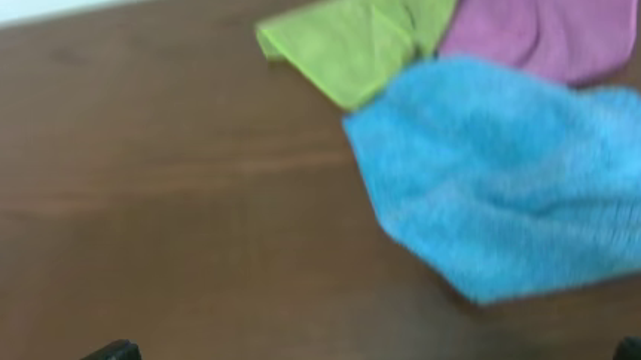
Guess how far the green cloth @ x=369, y=23 is from the lens.
a. 83.9cm b. 45.3cm
b.
i need the depth for the purple cloth @ x=553, y=9
a. 18.8cm b. 58.4cm c. 40.0cm d. 27.4cm
c.
How far away does the blue cloth @ x=567, y=179 sit from the point where this was shot?
a. 53.4cm b. 26.9cm
b.
Estimate the real-world distance between the purple cloth @ x=553, y=9 and the blue cloth @ x=567, y=179.
a. 5.7cm b. 20.4cm c. 10.8cm
b.
I'm wondering how far the point at x=382, y=183 is from the green cloth @ x=369, y=23.
a. 5.1cm b. 9.8cm c. 18.9cm d. 2.6cm
c.
Measure the straight-line distance from the point at x=437, y=252 to the point at x=158, y=345.
a. 17.8cm b. 7.7cm c. 5.1cm d. 11.7cm
a.
Distance of the point at x=158, y=345 from the lens?
a. 13.7cm b. 2.9cm c. 29.8cm d. 6.3cm
c.
